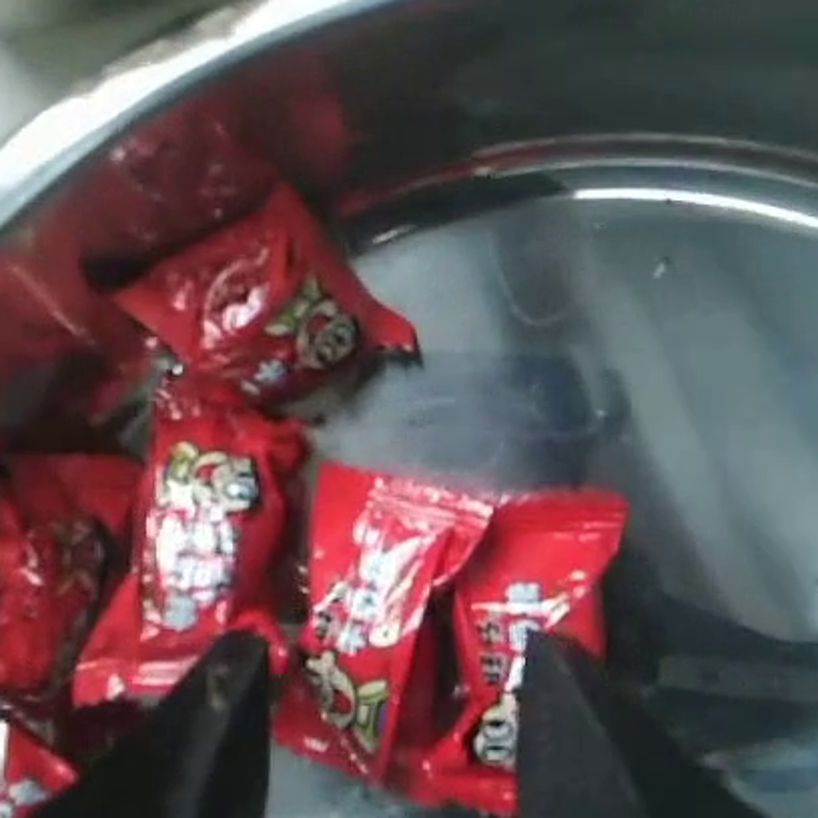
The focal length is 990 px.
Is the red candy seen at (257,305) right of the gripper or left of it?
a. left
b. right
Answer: a.
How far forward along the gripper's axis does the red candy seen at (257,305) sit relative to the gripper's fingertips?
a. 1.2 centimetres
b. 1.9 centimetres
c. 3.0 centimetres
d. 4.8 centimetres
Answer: c.
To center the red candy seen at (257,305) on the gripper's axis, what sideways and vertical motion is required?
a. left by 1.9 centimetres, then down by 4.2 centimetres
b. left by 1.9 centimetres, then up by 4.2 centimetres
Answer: b.
